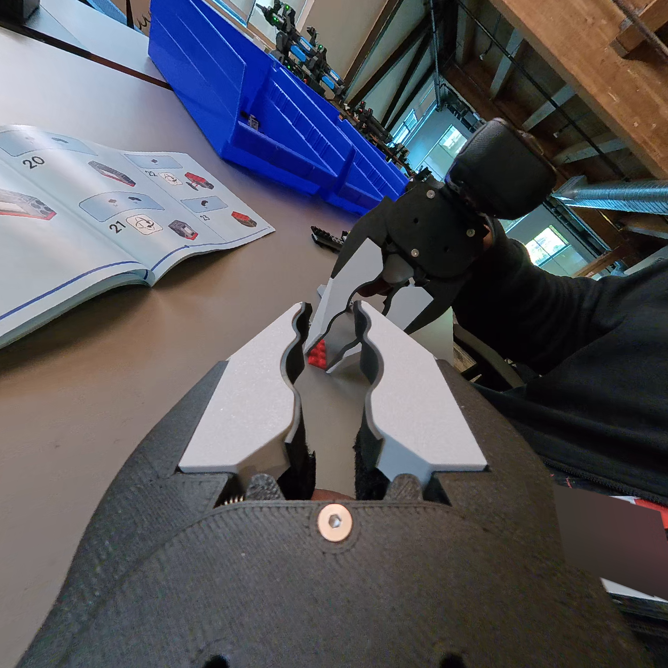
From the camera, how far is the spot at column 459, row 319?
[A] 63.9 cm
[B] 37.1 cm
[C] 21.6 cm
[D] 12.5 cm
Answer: [B] 37.1 cm
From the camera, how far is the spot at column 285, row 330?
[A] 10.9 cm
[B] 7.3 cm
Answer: [A] 10.9 cm
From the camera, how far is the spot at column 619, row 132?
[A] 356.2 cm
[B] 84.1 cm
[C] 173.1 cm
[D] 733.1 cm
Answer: [A] 356.2 cm
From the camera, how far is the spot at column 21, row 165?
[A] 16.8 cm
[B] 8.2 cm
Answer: [A] 16.8 cm
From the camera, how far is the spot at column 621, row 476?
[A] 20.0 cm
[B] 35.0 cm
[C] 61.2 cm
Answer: [A] 20.0 cm
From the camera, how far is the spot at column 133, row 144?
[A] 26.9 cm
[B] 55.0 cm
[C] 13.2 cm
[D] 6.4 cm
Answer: [A] 26.9 cm
